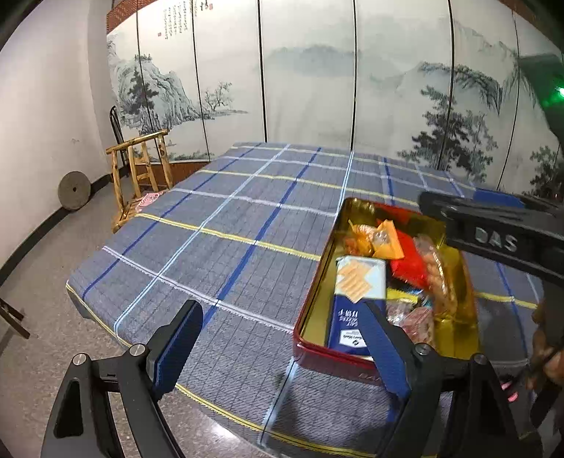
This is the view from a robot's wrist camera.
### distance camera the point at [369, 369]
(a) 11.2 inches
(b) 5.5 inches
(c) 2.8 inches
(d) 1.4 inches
(b)

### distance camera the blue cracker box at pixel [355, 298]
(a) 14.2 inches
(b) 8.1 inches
(b)

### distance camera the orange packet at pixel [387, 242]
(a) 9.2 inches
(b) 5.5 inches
(a)

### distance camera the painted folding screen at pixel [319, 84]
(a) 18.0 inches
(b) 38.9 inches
(b)

